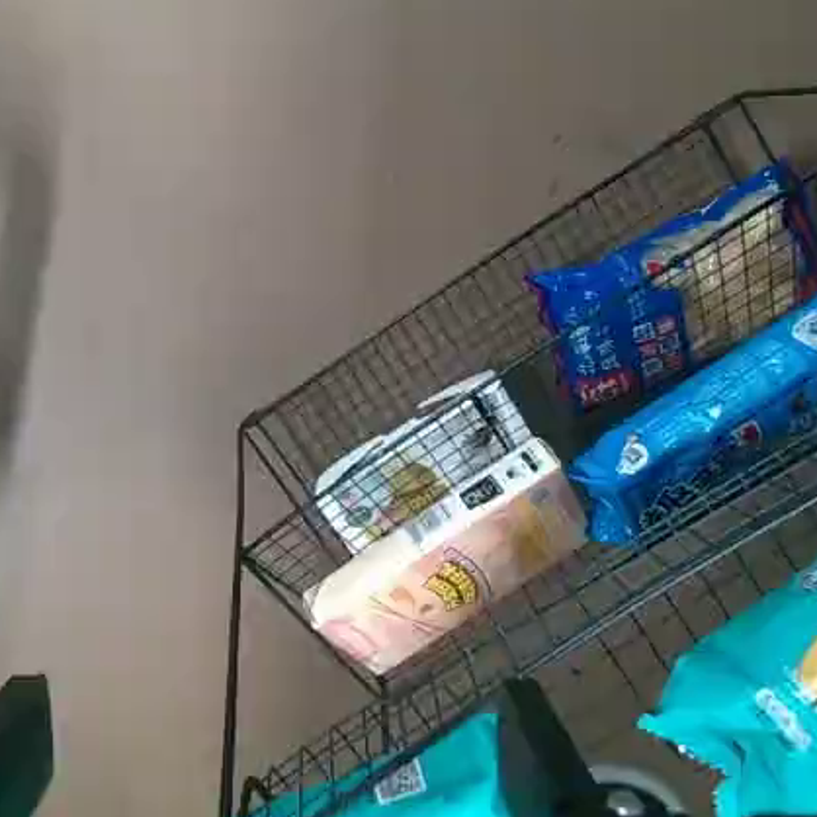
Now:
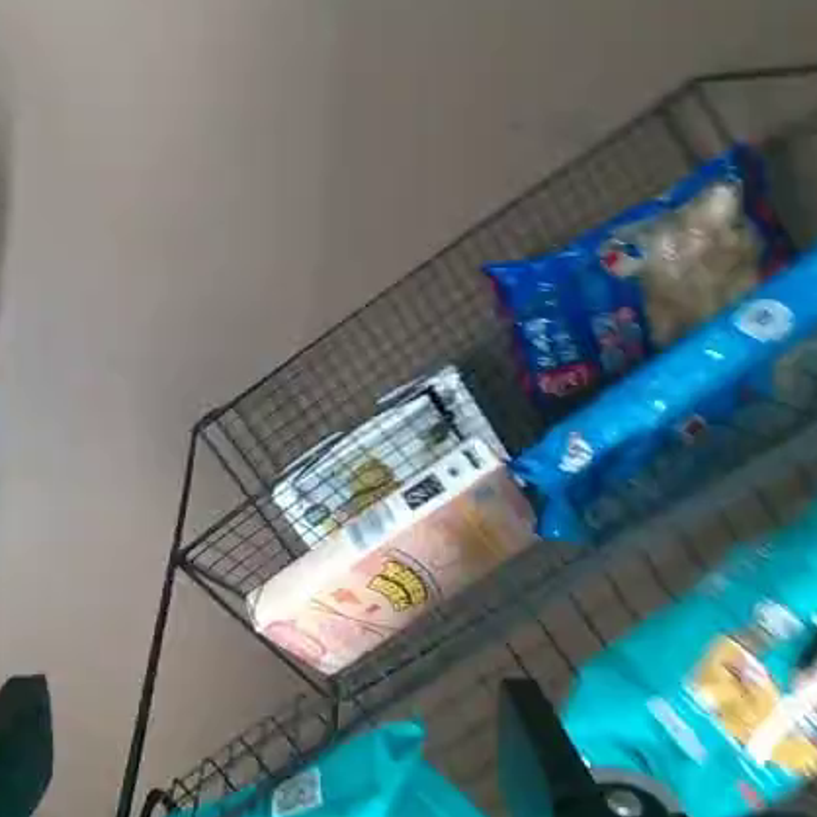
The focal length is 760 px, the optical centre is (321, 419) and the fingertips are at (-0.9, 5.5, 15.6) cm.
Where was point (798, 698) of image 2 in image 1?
out of view
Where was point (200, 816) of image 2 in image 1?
[307, 800]
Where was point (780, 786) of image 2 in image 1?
out of view
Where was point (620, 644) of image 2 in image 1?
[715, 639]
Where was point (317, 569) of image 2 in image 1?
[375, 568]
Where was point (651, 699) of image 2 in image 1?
[758, 691]
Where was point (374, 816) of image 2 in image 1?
[480, 800]
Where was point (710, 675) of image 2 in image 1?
[815, 667]
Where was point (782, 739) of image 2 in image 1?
out of view
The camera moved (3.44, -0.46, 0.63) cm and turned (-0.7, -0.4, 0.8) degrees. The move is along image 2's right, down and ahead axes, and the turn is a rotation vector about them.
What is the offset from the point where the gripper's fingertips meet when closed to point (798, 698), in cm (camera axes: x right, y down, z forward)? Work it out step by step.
Match in image 1: out of view, so can't triangulate
Depth by eye ≈ 19.7 cm
Right of the camera ≈ 12.5 cm
Down from the camera ≈ 7.3 cm
From the fingertips = (right, down, depth) - fingertips = (12.5, 7.3, 19.7) - (-0.9, 5.5, 15.6) = (13.4, 1.8, 4.1) cm
Would closing now pinch that exact spot? no
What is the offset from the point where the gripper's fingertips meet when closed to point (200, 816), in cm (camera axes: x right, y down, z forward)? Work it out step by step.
Match in image 1: (307, 800)
Lens distortion: small
With the camera's turn undone = (307, 800) rotated by (0.7, 0.4, -0.8) degrees = (318, 789)
Shift in x = 318 - 200 = 118 px
Pixels from centre = 318 - 321 = -3 px
Depth = (focal length × move right - pixels from centre × move ahead) / shift = (760 × 3.44 - (-3) × 0.63) / 118 = (2614.4 - (-1.89)) / 118 = 2616.29 / 118 = 22.2 cm
Right of the camera = (x - centre x) × depth / focal length = (200 - 321) × 22.2 / 760 = -3.5 cm
Down from the camera = (y - centre y) × depth / focal length = (816 - 419) × 22.2 / 760 = 11.6 cm
From the fingertips = (right, down, depth) - fingertips = (-3.5, 11.6, 22.2) - (-0.9, 5.5, 15.6) = (-2.6, 6.1, 6.6) cm
Would closing now pinch that exact spot? no
